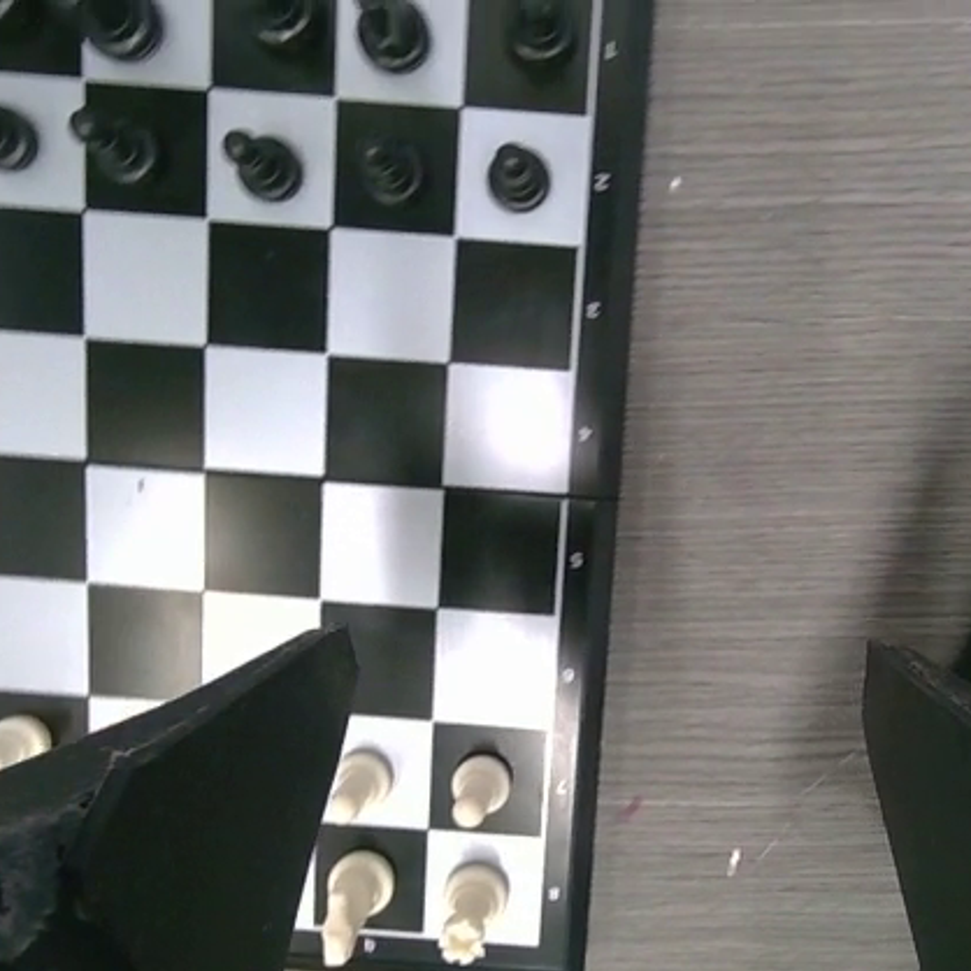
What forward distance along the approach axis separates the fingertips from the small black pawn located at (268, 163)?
Around 0.132 m

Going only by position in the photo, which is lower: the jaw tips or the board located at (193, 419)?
The jaw tips

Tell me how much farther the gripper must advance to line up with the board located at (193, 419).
Around 0.096 m

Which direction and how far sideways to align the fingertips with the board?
0.109 m to the left

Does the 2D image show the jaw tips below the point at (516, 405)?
Yes

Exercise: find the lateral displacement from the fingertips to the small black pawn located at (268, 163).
0.083 m to the left

